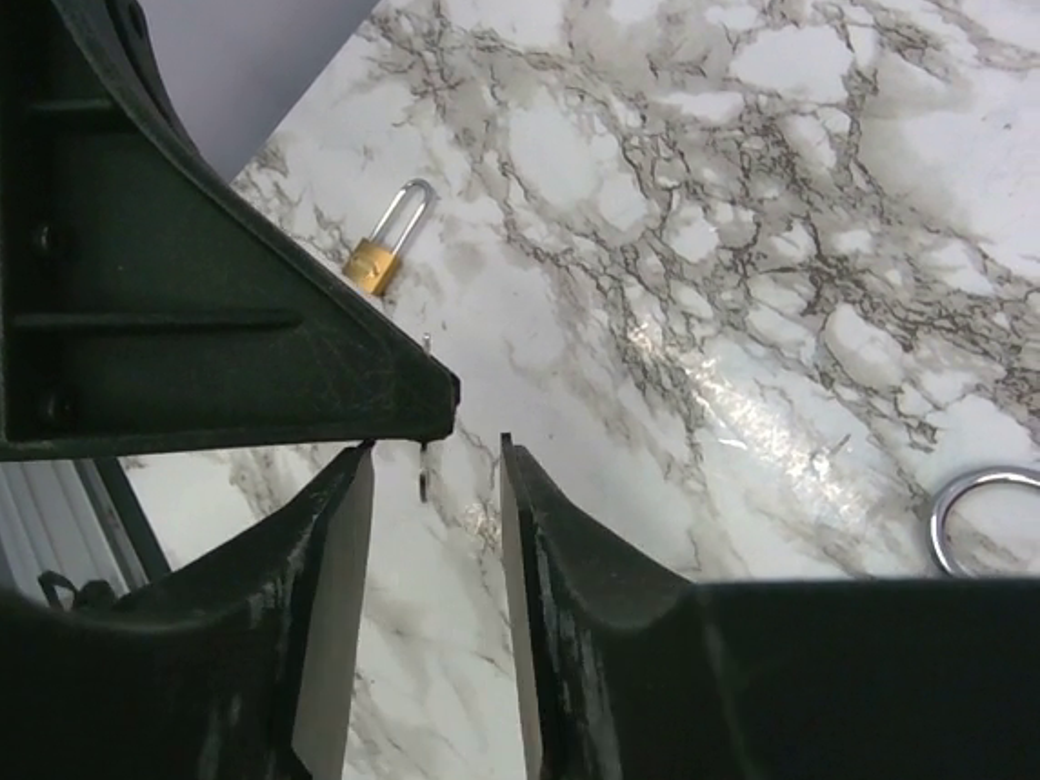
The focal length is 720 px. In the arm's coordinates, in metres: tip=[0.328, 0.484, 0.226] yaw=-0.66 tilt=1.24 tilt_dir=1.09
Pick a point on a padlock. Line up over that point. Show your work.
Padlock: pixel (375, 262)
Going straight down, the gripper lands at: (433, 465)
Gap right in the image ≈ -0.147 m
Gap up in the image ≈ 0.168 m
Image right, in the arm's axes = (cos(yaw), sin(yaw)) = (cos(-0.66), sin(-0.66)) = (0.790, -0.613)
Image up, in the arm's axes = (-sin(yaw), cos(yaw)) = (0.613, 0.790)
Move = gap right × image right + gap up × image up = -0.147 × (0.790, -0.613) + 0.168 × (0.613, 0.790) = (-0.013, 0.223) m
Goal = tip + move = (0.328, 0.484) + (-0.013, 0.223) = (0.315, 0.707) m
Length of the move = √((-0.013)² + 0.223²) = 0.223 m
Lined up before moving (within 0.02 m)? 0.223 ≥ 0.02, so no
